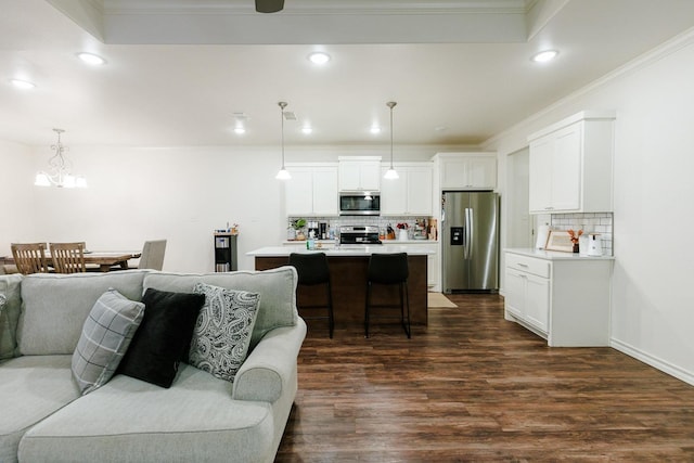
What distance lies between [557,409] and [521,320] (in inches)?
67.2

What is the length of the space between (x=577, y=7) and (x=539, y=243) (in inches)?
104

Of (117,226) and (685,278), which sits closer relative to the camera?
(685,278)

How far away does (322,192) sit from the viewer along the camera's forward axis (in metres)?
5.54

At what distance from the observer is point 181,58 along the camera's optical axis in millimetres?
2650

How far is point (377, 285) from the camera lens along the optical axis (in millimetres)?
3693

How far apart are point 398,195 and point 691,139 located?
3641 mm

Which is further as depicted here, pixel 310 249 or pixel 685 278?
pixel 310 249

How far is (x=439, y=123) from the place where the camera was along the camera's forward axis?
14.8 ft

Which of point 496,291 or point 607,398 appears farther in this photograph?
point 496,291

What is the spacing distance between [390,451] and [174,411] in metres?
1.11

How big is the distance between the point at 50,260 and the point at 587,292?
6167 mm

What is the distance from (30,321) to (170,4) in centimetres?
233

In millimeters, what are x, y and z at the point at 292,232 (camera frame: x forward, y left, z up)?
(5719, 1003, -20)

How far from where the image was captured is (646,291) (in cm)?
271

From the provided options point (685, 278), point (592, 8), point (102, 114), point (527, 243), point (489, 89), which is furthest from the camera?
point (527, 243)

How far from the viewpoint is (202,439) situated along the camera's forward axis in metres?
1.18

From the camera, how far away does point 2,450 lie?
1186mm

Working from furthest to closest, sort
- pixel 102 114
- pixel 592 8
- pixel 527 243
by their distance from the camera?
pixel 527 243 → pixel 102 114 → pixel 592 8

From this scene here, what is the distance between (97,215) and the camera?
5.71 m

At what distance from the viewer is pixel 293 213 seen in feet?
18.3

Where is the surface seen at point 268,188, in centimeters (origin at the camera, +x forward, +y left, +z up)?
(580, 146, 81)

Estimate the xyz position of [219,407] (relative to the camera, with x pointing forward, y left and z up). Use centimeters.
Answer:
(129, 53, -73)
